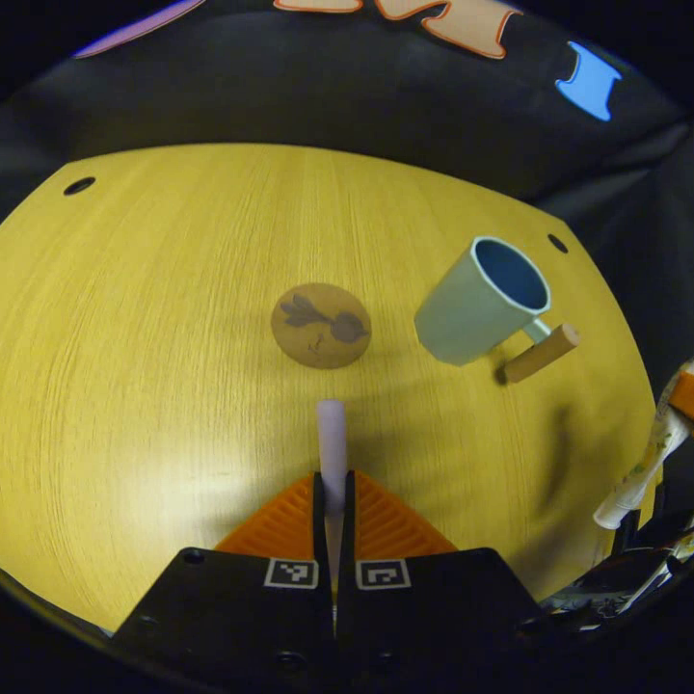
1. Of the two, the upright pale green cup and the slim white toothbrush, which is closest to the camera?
The slim white toothbrush.
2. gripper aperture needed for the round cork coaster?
8.3 centimeters.
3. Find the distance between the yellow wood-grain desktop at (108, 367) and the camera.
19.1 centimeters.
